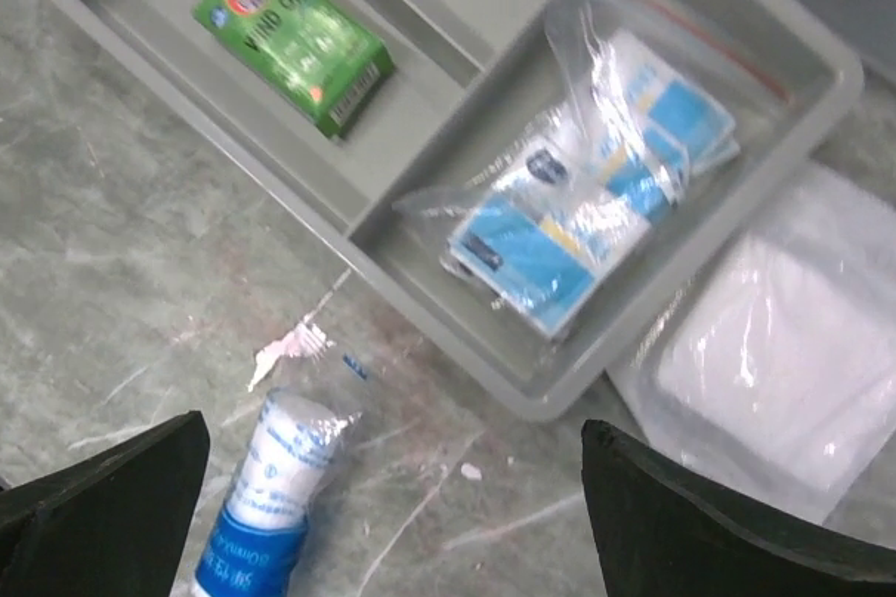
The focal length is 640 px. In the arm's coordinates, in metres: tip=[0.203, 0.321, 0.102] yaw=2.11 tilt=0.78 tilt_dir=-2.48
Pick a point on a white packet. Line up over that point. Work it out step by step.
White packet: at (787, 362)
Spot straight below the gripper: (430, 378)
Offset right in the picture ≈ 0.120 m
Offset up in the picture ≈ 0.010 m
Picture right, in the arm's axes = (cos(yaw), sin(yaw)) = (cos(2.11), sin(2.11)) = (-0.513, 0.858)
Picture up, in the arm's axes = (-sin(yaw), cos(yaw)) = (-0.858, -0.513)
Move = offset right * picture right + offset up * picture up = 0.120 * (-0.513, 0.858) + 0.010 * (-0.858, -0.513) = (-0.070, 0.098) m
Goal = tip + move = (0.203, 0.321) + (-0.070, 0.098) = (0.133, 0.419) m
Distance to move = sqrt((-0.070)^2 + 0.098^2) = 0.120 m
Already lined up (within 0.02 m)? 0.120 >= 0.02, so no
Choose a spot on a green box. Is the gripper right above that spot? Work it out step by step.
Green box: at (312, 52)
Spot straight below the gripper: (430, 378)
Offset right in the picture ≈ -0.036 m
Offset up in the picture ≈ 0.110 m
Picture right, in the arm's axes = (cos(yaw), sin(yaw)) = (cos(2.11), sin(2.11)) = (-0.513, 0.858)
Picture up, in the arm's axes = (-sin(yaw), cos(yaw)) = (-0.858, -0.513)
Move = offset right * picture right + offset up * picture up = -0.036 * (-0.513, 0.858) + 0.110 * (-0.858, -0.513) = (-0.076, -0.087) m
Goal = tip + move = (0.203, 0.321) + (-0.076, -0.087) = (0.127, 0.234) m
Distance to move = sqrt((-0.076)^2 + (-0.087)^2) = 0.116 m
Lined up (within 0.02 m)? 0.116 >= 0.02, so no
